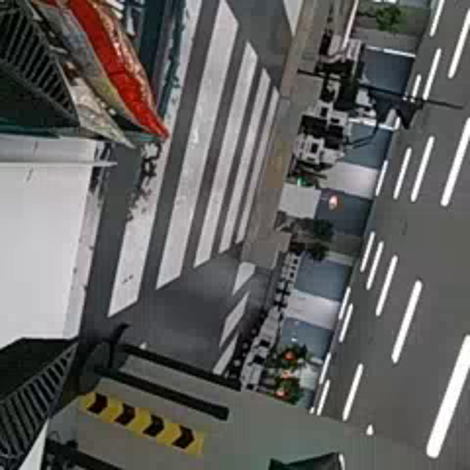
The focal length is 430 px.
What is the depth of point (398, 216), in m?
9.403
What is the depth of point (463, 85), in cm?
678.1
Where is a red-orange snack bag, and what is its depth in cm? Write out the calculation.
Location: (106, 73)
Edge pixels: (87, 78), (133, 47)
Size in pixels = √((133 - 87)² + (78 - 47)²) = 55 px
Real size ≈ 4.5 cm
Depth = focal length × real size / size in pixels = 430 × 4.5 / 55 = 35.2 cm
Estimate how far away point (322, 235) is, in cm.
1501.1
